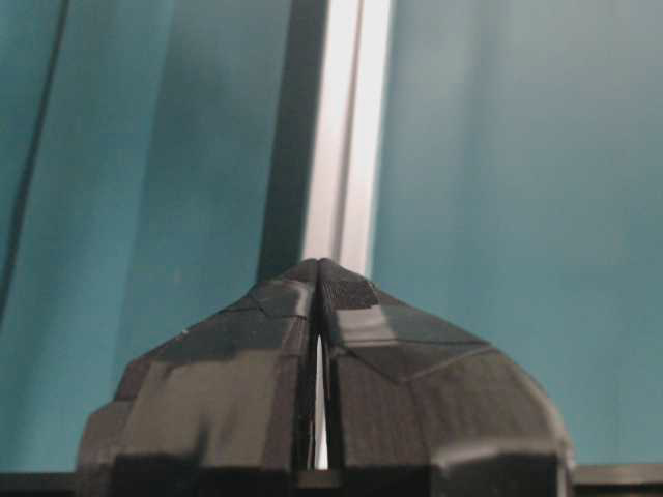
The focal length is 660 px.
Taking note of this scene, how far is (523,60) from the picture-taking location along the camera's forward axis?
0.408 meters

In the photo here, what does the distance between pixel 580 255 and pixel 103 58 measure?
0.302 meters

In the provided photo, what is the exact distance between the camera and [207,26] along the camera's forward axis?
1.298ft

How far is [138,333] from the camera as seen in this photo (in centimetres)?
35.5

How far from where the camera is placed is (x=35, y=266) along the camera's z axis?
35.8 centimetres

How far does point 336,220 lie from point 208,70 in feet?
0.402

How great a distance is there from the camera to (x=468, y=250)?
37.8 cm

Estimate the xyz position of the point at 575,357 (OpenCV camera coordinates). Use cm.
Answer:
(14.4, 6.4, 37.0)

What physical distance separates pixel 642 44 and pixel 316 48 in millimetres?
209

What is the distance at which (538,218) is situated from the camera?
38.5cm

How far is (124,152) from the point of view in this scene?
37.5 cm

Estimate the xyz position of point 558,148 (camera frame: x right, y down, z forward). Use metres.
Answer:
(0.144, -0.058, 0.396)

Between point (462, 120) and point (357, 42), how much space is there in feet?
0.255

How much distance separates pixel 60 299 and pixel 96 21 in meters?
0.167

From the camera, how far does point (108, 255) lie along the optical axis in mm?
362

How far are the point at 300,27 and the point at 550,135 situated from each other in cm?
16.5

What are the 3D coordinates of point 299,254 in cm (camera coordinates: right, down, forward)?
(-1.1, 0.6, 37.0)

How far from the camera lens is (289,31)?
1.307 ft
